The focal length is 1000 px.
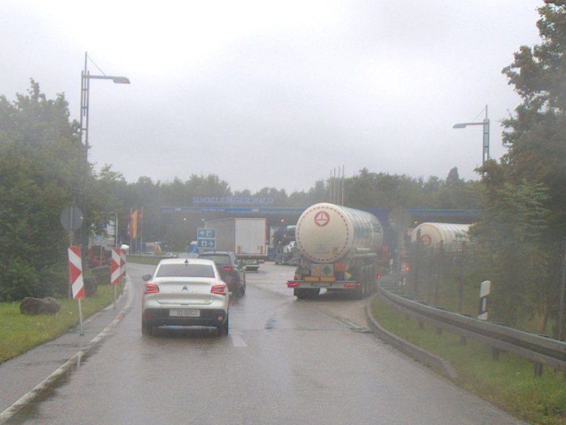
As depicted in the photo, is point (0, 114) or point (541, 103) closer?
point (541, 103)

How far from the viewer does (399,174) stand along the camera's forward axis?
116 ft

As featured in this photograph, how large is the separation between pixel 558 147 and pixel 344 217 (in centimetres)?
1207

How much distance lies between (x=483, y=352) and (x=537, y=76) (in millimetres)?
13242

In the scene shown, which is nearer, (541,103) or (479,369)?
(479,369)

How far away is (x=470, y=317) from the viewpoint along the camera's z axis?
16.9 m

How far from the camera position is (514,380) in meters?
12.8

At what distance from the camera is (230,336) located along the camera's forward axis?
19189 mm

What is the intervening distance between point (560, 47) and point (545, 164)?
4.24 metres

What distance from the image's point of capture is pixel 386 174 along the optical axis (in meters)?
35.2

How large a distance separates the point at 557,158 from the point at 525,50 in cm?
479

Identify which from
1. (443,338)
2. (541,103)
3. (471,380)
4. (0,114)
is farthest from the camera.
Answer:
(0,114)

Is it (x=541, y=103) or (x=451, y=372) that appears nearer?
(x=451, y=372)

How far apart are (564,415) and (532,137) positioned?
1474 centimetres

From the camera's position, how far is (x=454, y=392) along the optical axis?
1230 centimetres

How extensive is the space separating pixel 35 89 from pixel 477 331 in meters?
49.1

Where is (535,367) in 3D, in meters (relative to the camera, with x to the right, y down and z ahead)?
(3.52, 2.06, 13.95)

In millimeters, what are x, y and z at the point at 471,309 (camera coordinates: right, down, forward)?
(2754, 1353, 14673)

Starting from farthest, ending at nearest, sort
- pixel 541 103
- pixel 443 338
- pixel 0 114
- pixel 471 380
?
pixel 0 114 > pixel 541 103 > pixel 443 338 > pixel 471 380

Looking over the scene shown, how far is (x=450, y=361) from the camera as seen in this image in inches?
584

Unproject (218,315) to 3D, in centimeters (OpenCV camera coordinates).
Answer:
(-125, 190, 1924)

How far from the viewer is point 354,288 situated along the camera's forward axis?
35099 millimetres

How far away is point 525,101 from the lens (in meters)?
27.3
